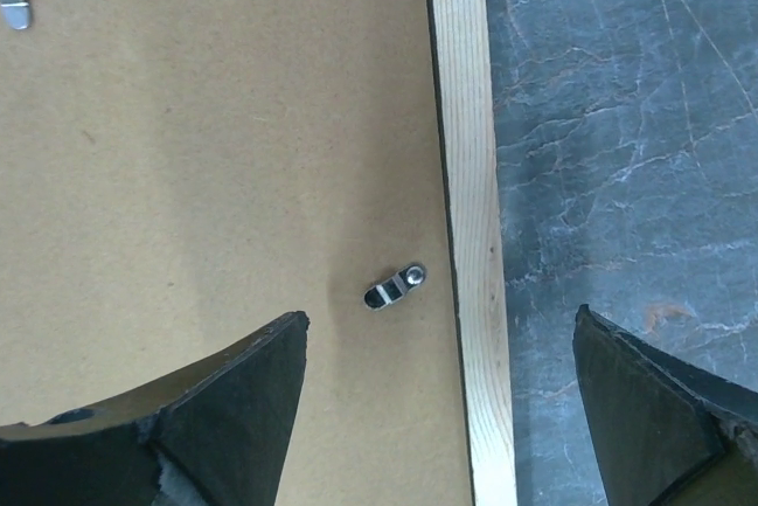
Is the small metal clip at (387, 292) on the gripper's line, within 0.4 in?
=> No
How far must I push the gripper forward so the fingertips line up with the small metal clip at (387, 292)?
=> 2.1 cm more.
